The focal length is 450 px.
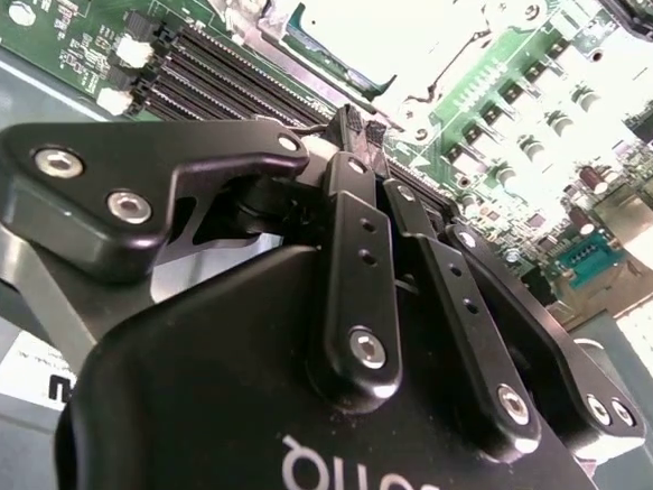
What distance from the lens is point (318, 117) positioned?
0.577ft

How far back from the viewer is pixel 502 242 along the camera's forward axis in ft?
0.720

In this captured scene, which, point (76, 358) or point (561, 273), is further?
point (561, 273)

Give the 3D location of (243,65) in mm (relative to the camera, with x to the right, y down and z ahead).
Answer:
(-31, -66, 162)

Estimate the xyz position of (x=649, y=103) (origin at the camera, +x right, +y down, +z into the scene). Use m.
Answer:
(0.127, -0.056, 0.175)

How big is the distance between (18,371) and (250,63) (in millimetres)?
123

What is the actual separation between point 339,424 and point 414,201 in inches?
3.40

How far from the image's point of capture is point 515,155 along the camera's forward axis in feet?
0.620

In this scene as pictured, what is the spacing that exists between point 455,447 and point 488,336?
2.6cm

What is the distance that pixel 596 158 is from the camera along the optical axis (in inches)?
7.49

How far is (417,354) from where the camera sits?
8.7 centimetres

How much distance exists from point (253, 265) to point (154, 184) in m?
0.024

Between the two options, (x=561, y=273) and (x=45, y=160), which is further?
(x=561, y=273)

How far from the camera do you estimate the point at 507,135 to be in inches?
6.97

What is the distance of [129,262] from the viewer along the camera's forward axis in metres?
0.073

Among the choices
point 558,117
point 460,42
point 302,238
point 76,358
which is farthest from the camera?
point 558,117

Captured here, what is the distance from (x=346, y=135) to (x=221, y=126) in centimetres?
5.4

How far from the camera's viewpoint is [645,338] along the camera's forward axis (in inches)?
7.40

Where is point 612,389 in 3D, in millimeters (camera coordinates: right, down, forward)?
(66, 34, 104)

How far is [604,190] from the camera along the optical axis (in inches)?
7.38

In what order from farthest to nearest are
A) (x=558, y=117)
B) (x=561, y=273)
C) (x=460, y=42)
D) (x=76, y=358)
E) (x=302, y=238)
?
(x=561, y=273) > (x=558, y=117) > (x=460, y=42) > (x=302, y=238) > (x=76, y=358)

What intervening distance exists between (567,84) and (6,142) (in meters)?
0.181

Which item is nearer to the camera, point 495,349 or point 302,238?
point 495,349
